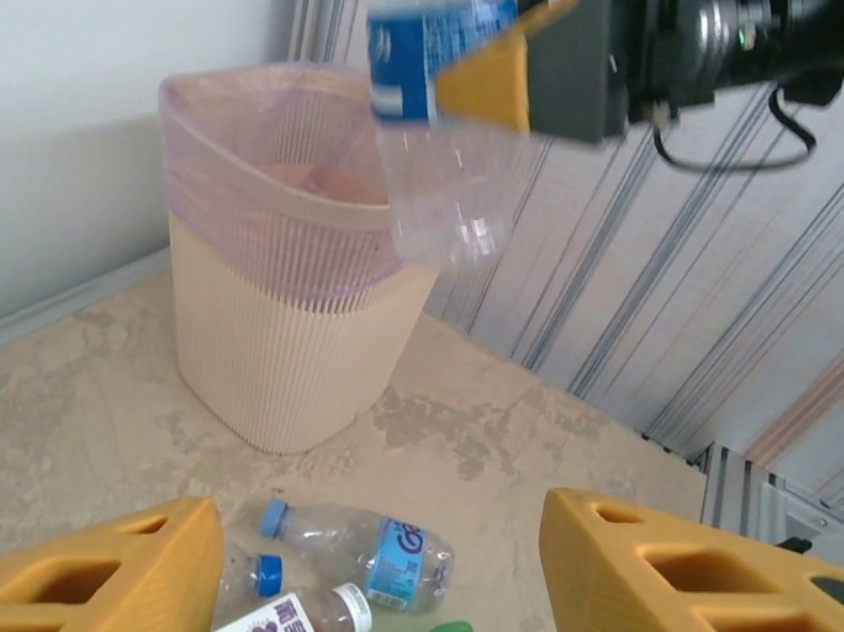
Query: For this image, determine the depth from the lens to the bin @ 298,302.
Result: ~43.2 centimeters
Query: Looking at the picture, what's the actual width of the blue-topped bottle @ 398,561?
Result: ~5.9 centimeters
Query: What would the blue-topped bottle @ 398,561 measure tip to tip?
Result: ~15.9 centimeters
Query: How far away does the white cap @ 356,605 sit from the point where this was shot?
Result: ~42.9 centimeters
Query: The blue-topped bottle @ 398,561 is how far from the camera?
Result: ~45.4 centimeters
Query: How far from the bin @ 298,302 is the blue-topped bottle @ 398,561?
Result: ~22.2 centimeters
